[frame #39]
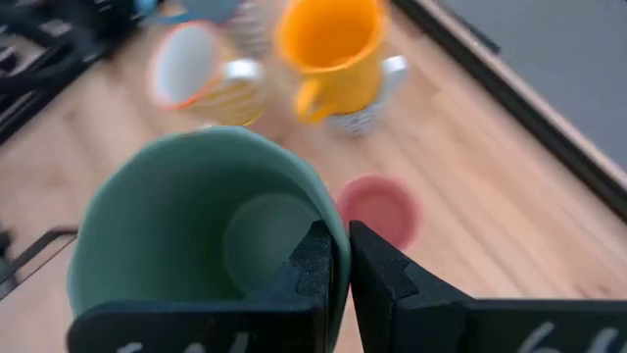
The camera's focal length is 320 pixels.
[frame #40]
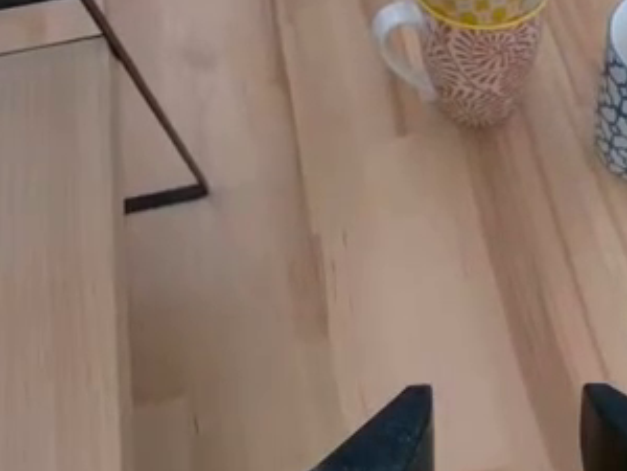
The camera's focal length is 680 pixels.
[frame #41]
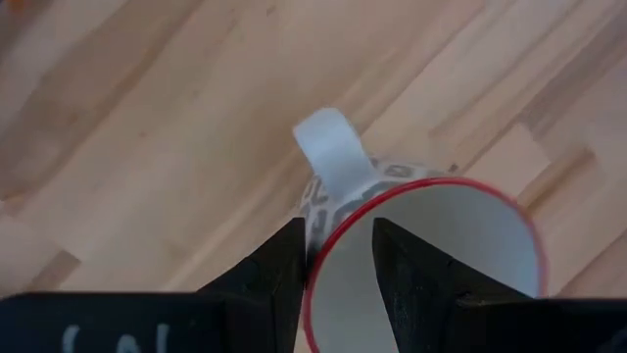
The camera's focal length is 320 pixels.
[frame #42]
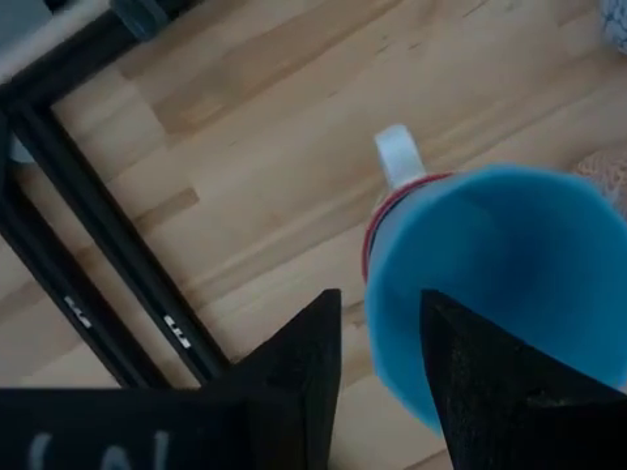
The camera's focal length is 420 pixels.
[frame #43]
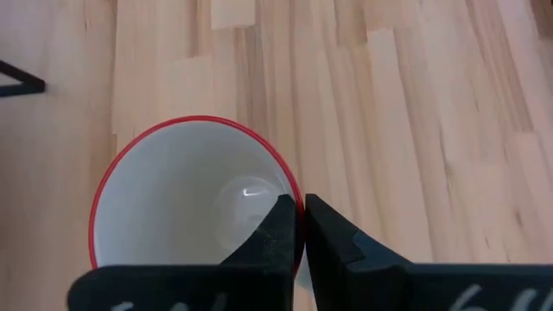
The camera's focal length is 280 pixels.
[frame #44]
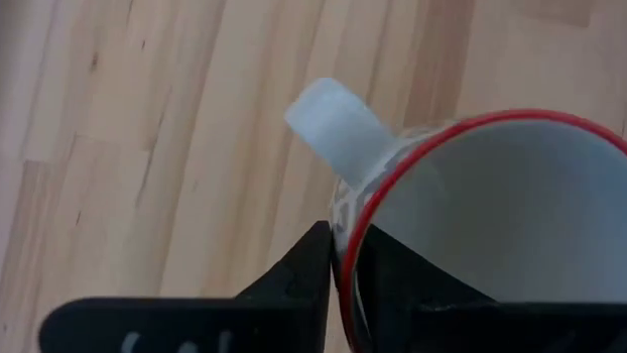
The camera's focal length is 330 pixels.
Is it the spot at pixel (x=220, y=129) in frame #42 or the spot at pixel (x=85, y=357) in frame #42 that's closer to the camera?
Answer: spot at pixel (x=220, y=129) in frame #42
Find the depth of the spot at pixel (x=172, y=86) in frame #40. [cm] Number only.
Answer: 56.0
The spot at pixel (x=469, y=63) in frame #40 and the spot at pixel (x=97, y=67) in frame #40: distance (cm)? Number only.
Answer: 21.0
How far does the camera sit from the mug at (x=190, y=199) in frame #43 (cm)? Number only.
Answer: 14.0
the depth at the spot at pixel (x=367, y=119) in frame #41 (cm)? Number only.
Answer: 19.9
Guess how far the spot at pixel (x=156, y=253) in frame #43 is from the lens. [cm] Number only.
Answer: 12.5
